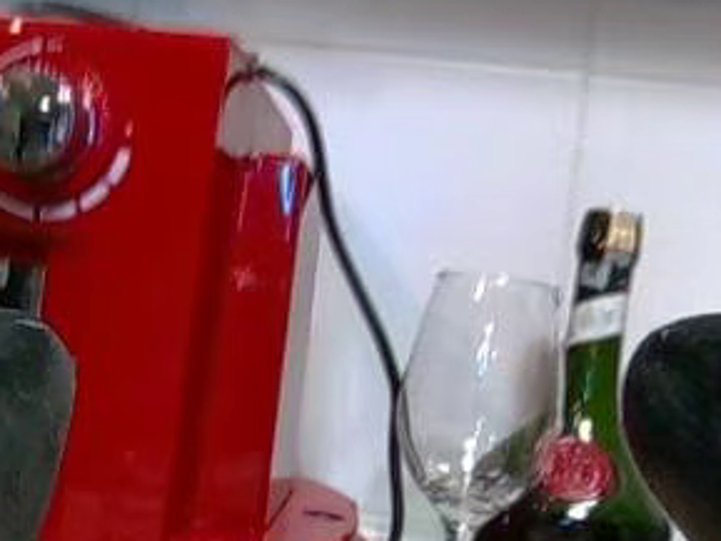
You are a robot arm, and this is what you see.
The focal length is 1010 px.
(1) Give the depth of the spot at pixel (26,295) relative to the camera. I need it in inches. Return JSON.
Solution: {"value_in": 17.9}
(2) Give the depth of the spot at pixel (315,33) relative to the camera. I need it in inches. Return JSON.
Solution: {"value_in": 24.8}
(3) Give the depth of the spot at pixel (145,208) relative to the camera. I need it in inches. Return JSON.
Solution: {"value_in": 16.3}
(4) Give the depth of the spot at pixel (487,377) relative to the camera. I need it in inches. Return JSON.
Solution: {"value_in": 18.8}
